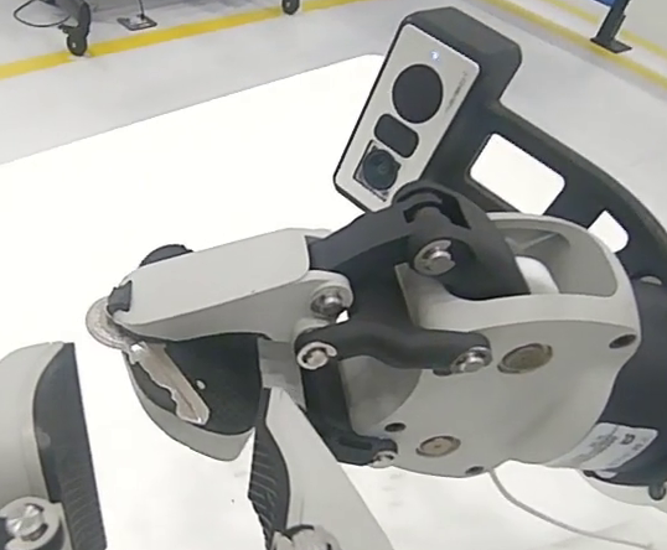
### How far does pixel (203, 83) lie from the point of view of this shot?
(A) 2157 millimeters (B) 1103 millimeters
A

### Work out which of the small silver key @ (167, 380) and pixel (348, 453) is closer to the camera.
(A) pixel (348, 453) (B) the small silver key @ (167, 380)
B

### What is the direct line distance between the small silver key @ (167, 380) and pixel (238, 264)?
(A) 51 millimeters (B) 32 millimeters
B

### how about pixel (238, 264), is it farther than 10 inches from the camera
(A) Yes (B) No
B

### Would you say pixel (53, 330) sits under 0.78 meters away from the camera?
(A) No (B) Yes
B

